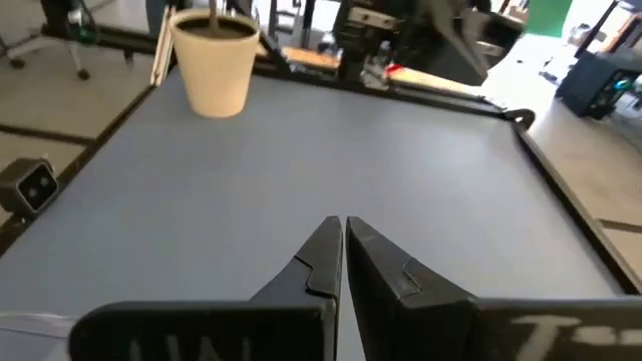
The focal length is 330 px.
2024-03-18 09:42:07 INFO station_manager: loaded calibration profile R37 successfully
<question>What's the camera depth reading for pixel (200, 224)? Tell me briefly.</question>
<answer>Approximately 0.38 meters.</answer>
<question>I'm trying to tell which is farther from the camera, pixel (557, 100) or pixel (458, 251). Tell me briefly.</question>
<answer>The farther one is pixel (557, 100).</answer>
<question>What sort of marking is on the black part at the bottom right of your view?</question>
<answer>Pale, letter-like marks</answer>
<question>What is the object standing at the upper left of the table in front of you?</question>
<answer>A plant pot</answer>
<question>How much distance separates the camera from pixel (491, 229)? Tell me briefly.</question>
<answer>Around 0.47 meters.</answer>
<question>Check whether the cream pot @ (213, 60) lies at a greater depth than pixel (296, 263).</question>
<answer>yes</answer>
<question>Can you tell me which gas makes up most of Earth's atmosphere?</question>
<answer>Nitrogen</answer>
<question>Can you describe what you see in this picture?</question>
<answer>My black gripper fingers point out over a grey tabletop with a cream plant pot near its far edge, and there is dark equipment and a pale floor in the blurry background.</answer>
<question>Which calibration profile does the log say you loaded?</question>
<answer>R37</answer>
